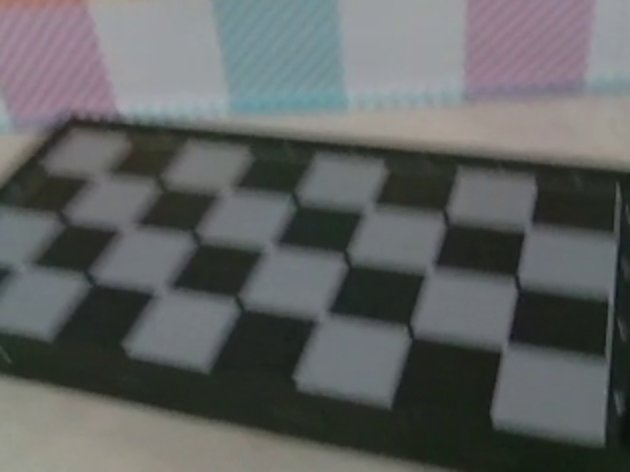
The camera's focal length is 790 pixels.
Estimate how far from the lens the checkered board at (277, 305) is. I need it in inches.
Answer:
14.0 in
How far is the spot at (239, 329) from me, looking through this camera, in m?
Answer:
0.347 m
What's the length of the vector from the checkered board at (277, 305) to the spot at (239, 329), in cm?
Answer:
2.1 cm
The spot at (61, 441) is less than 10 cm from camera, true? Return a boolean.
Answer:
false
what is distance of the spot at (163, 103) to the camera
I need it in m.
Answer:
0.603 m
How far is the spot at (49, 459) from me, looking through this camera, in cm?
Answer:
34.9 cm
